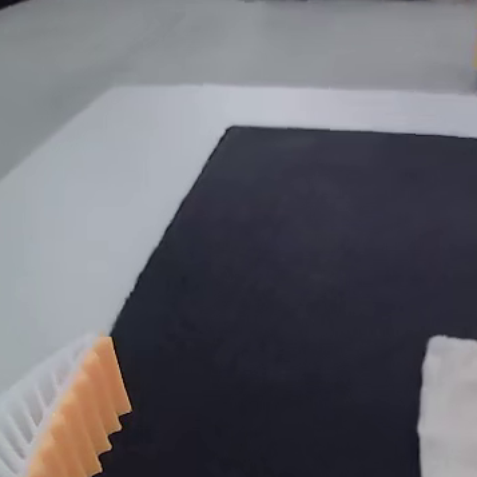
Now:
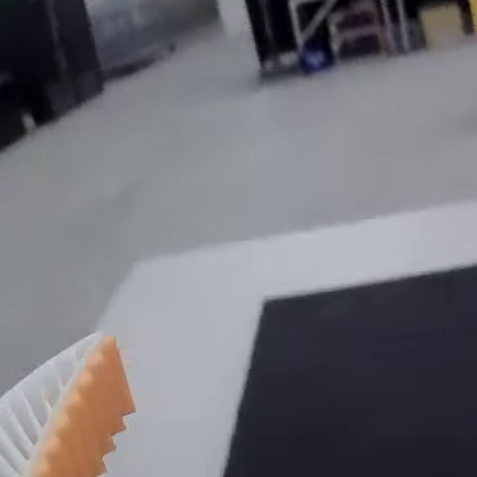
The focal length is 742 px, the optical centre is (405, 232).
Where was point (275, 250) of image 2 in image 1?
[249, 92]
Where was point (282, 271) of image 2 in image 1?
[252, 108]
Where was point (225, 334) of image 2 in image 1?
[183, 143]
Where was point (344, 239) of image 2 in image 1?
[318, 96]
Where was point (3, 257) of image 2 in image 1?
out of view
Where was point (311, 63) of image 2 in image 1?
out of view
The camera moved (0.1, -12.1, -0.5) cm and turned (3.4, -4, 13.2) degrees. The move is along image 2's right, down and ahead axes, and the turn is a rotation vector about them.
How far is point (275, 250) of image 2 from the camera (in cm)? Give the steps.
Same point in image 1: (249, 92)
Lens distortion: too large to triangulate
Estimated depth ~ 108.9 cm
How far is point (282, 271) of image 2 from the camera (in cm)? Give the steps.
Same point in image 1: (252, 108)
Lens distortion: too large to triangulate
Estimated depth ~ 100.7 cm
